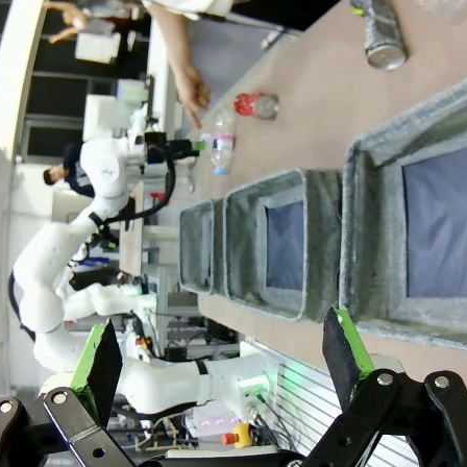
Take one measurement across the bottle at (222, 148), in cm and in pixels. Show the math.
Physical size ~ 17.0 cm
Edges: (221, 174), (226, 109)
Apparent size = sqrt((226 - 221)**2 + (174 - 109)**2) = 65 px
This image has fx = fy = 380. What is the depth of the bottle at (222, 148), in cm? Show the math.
Depth = focal length * physical size / apparent size = 380 * 17.0 / 65 = 99.4 cm
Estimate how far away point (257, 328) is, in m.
0.79
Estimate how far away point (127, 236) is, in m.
2.63
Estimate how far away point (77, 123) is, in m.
5.62
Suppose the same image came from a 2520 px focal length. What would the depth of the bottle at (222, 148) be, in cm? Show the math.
Depth = focal length * physical size / apparent size = 2520 * 17.0 / 65 = 659.1 cm
